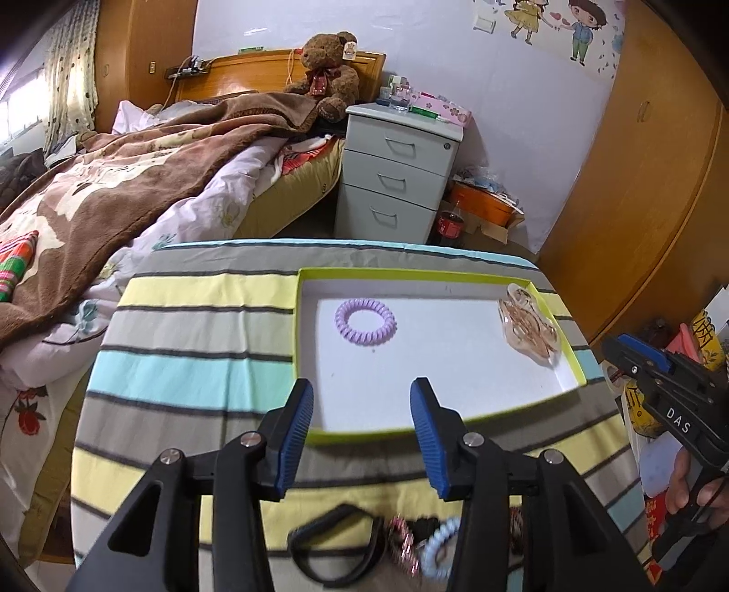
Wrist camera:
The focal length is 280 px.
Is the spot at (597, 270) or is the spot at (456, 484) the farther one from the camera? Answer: The spot at (597, 270)
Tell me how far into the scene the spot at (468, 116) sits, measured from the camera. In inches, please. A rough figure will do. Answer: 36 inches
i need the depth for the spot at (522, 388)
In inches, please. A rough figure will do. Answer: 9 inches
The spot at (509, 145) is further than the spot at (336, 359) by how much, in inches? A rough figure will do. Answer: 31 inches
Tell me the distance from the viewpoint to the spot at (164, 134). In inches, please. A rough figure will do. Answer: 30 inches
